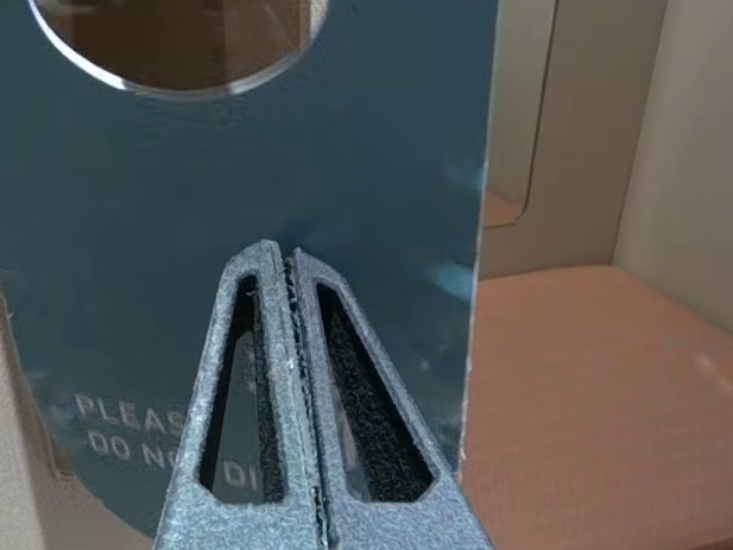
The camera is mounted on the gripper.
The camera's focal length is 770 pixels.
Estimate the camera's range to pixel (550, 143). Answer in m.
0.986 m
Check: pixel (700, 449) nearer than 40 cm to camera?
No
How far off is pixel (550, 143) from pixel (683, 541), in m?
0.495 m
